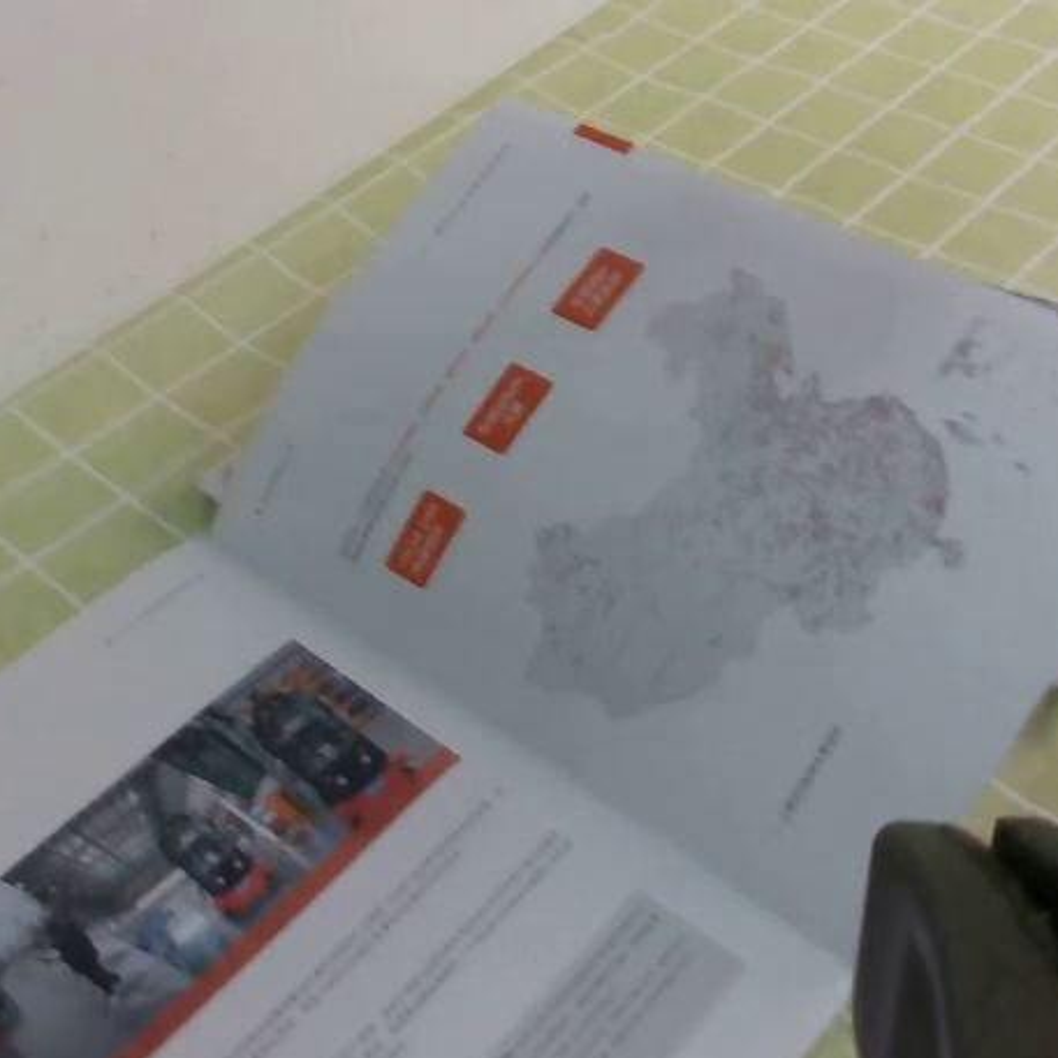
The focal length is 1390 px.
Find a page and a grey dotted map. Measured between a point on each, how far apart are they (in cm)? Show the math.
Page: pixel (753, 508), depth ≈ 45.1 cm
Grey dotted map: pixel (809, 496), depth ≈ 44.4 cm
Offset across the image ≈ 1.6 cm
Depth offset = 45.1 - 44.4 = 0.7 cm
Total distance = √(offset across the image² + depth offset²) = √(1.6² + 0.7²) = 1.7 cm
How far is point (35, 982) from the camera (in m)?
0.424
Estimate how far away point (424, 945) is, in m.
0.420
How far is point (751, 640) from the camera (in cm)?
44.2
